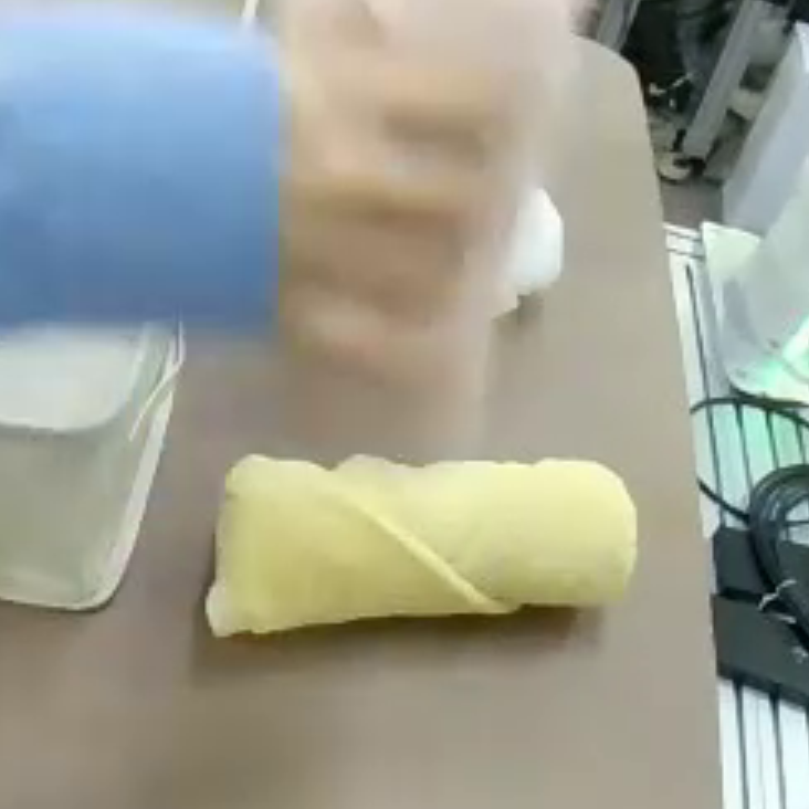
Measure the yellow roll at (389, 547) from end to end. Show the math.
Real size ≈ 21.5 cm
Opposite edges: (217, 547), (634, 547)
Apparent size = 634 − 217 = 417 px
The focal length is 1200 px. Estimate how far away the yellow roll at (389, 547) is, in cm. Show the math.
Depth = focal length × real size ÷ apparent size = 1200 × 21.5 ÷ 417 = 61.9 cm
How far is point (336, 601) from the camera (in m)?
0.58
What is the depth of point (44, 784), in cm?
54.8
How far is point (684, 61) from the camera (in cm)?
241.4
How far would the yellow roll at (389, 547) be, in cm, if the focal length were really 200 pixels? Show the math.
Depth = focal length × real size ÷ apparent size = 200 × 21.5 ÷ 417 = 10.3 cm
